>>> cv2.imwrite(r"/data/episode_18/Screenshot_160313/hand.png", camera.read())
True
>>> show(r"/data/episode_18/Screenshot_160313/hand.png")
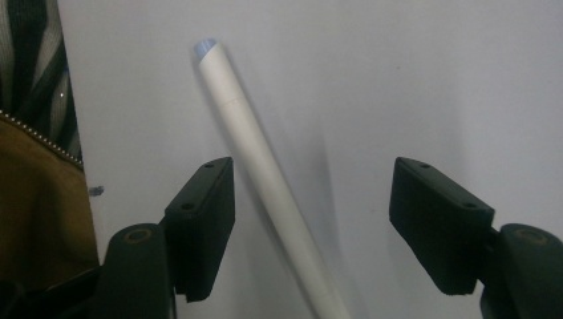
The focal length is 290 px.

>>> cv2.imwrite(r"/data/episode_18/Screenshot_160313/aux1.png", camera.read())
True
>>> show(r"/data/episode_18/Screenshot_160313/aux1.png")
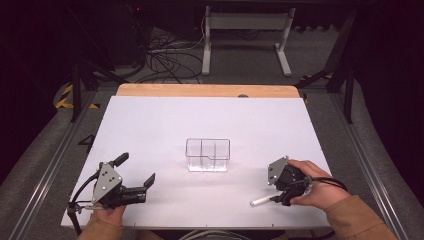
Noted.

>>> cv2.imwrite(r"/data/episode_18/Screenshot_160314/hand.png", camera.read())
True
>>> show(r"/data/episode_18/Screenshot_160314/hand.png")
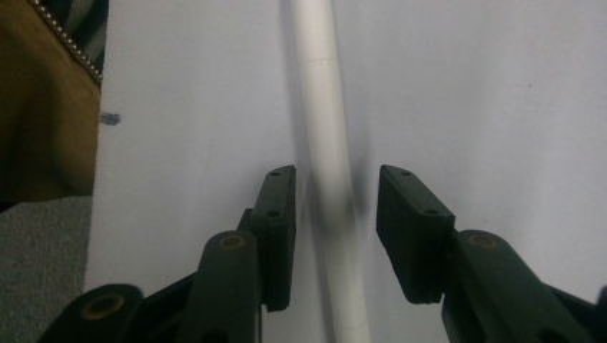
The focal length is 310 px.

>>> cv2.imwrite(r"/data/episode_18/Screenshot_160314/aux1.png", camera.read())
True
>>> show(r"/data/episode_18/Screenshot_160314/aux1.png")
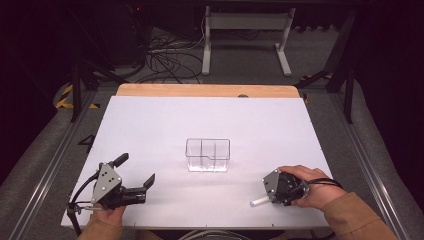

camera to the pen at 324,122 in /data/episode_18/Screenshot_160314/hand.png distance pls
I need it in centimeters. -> 10.7 centimeters.
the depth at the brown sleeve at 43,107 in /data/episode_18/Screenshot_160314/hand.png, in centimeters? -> 16.7 centimeters.
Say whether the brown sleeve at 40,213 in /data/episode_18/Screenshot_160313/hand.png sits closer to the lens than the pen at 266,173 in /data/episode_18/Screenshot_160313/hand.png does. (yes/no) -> No.
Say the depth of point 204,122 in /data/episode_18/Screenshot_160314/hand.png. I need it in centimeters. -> 10.6 centimeters.
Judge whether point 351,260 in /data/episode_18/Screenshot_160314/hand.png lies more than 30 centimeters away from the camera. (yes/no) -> No.
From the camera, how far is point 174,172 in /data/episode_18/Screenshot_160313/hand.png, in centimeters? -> 13.0 centimeters.
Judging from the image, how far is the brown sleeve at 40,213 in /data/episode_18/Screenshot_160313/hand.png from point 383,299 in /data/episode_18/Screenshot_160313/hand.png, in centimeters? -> 21.5 centimeters.
